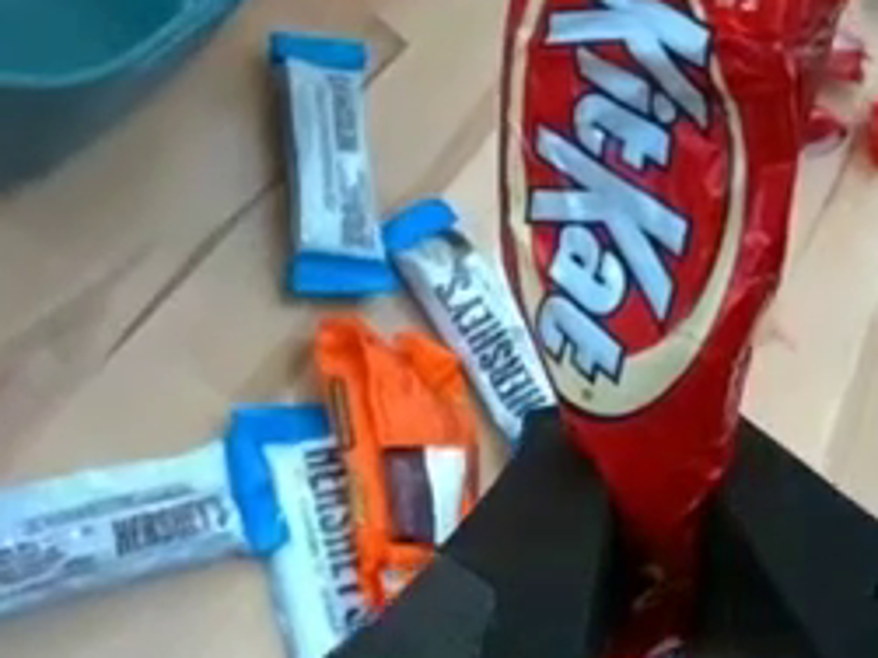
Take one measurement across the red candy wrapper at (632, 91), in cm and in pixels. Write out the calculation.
Physical size: about 2.3 cm
Opposite edges: (505, 50), (797, 146)
Size in the image = sqrt((797 - 505)^2 + (146 - 50)^2) = 307 px
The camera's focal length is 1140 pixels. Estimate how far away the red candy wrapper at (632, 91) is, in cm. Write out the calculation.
Depth = focal length * physical size / size in the image = 1140 * 2.3 / 307 = 8.5 cm
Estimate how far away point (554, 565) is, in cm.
7.3
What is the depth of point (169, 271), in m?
0.332
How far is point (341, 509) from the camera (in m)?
0.316
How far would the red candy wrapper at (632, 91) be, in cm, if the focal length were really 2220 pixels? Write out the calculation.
Depth = focal length * physical size / size in the image = 2220 * 2.3 / 307 = 16.6 cm
